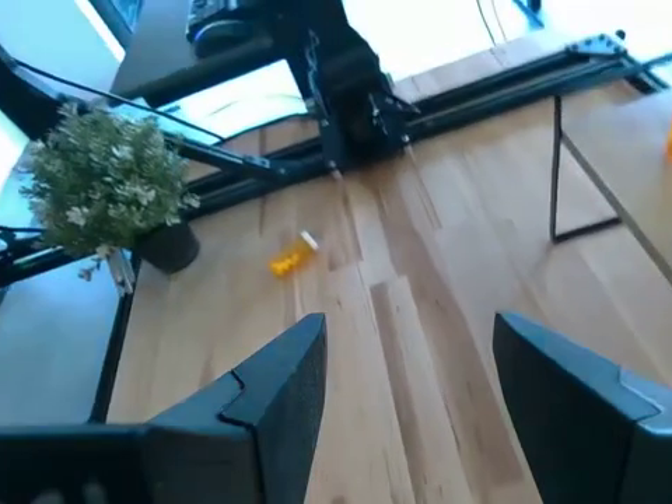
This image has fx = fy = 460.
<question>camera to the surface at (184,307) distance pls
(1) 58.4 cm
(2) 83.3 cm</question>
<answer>(1) 58.4 cm</answer>
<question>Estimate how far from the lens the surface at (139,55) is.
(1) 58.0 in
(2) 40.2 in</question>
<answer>(2) 40.2 in</answer>
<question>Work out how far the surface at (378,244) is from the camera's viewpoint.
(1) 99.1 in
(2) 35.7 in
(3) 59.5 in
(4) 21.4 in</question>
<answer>(4) 21.4 in</answer>
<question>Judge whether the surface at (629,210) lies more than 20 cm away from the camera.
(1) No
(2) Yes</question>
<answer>(2) Yes</answer>
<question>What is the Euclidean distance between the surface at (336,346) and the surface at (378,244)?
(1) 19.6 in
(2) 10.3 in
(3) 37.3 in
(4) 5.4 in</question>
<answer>(4) 5.4 in</answer>
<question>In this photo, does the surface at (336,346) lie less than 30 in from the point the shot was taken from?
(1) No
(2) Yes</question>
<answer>(2) Yes</answer>
